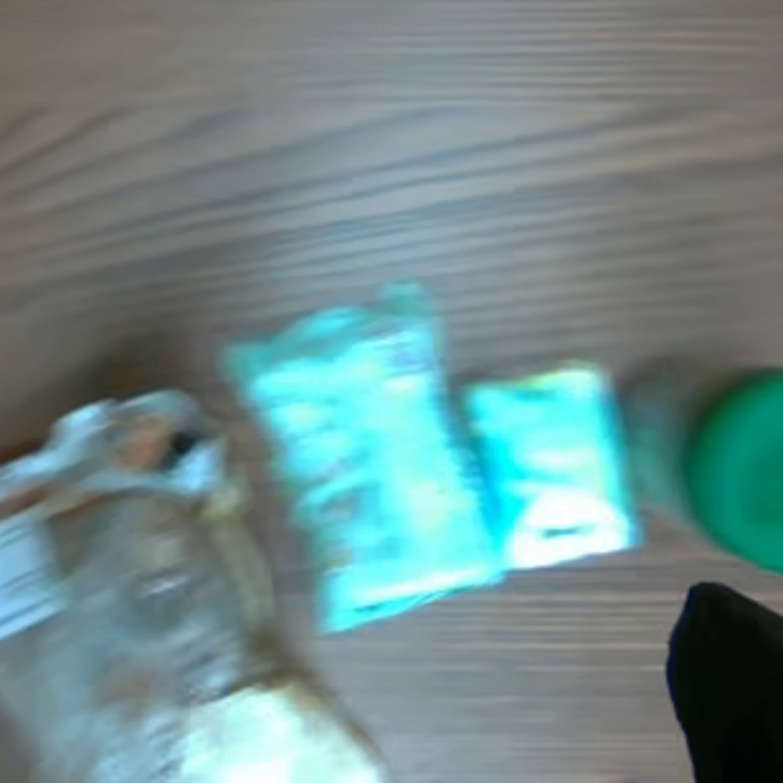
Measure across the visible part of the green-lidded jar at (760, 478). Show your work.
Real span ≈ 6.1 cm
Edges: (755, 563), (768, 371)
Span in the image = sqrt((768 - 755)^2 + (563 - 371)^2) = 192 px
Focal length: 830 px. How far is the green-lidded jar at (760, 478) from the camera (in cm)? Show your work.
Distance from the camera = focal length * real span / span in the image = 830 * 6.1 / 192 = 26.4 cm
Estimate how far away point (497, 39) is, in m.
0.338
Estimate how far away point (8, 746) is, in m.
0.343
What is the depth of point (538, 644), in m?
0.344
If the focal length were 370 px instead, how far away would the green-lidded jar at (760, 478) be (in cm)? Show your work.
Distance from the camera = focal length * real span / span in the image = 370 * 6.1 / 192 = 11.8 cm
